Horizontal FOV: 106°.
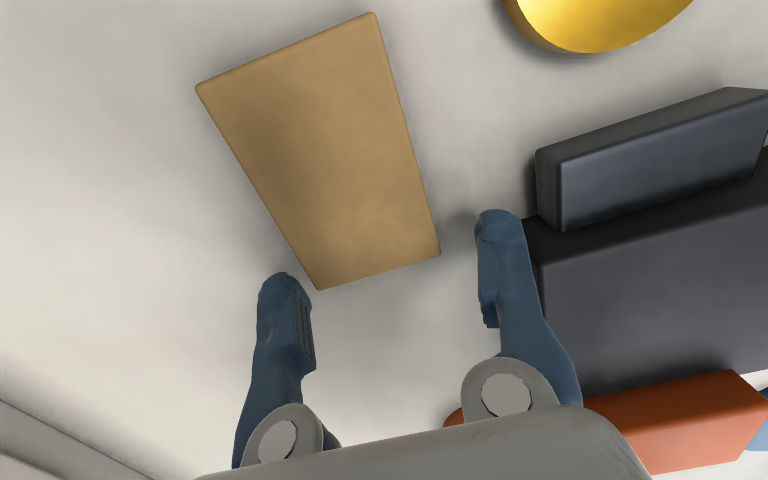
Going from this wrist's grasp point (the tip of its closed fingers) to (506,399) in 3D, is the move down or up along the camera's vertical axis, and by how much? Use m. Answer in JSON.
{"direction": "down", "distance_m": 0.022}

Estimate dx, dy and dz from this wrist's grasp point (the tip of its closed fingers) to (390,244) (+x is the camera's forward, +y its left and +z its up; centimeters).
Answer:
(0.0, -0.2, 0.7)

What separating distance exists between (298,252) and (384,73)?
0.075 metres

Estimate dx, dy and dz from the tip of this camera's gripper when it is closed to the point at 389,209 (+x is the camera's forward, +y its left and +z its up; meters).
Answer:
(-0.008, -0.001, 0.021)

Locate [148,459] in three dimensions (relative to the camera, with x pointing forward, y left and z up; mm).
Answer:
(237, 190, -177)

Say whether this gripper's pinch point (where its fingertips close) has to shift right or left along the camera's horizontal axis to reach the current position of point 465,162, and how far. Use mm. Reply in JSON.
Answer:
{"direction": "right", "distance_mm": 32}

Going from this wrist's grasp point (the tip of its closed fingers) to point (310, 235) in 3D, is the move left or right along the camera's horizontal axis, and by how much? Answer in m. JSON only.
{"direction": "left", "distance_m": 0.031}

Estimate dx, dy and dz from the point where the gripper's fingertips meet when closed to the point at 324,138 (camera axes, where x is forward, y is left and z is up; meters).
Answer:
(-0.023, 0.021, 0.044)

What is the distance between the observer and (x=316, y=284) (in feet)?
0.435

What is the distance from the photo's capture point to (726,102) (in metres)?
0.097

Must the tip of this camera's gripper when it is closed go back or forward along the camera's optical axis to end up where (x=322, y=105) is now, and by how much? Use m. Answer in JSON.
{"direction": "back", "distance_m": 0.029}

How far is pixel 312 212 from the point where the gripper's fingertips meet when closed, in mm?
36

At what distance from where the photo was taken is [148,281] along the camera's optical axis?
143 mm

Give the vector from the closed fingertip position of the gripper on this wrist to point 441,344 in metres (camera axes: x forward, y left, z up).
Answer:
(0.054, -0.034, -0.054)

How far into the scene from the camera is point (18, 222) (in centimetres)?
12.4

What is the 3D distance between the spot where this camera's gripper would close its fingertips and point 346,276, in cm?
2.1

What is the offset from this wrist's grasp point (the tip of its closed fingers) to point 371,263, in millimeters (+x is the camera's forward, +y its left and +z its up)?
(5, 6, -1)

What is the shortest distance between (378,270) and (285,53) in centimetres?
8.5

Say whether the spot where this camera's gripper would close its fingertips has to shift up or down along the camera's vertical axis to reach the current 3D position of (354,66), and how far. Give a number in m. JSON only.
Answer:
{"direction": "up", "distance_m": 0.062}

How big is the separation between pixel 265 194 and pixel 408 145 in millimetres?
55
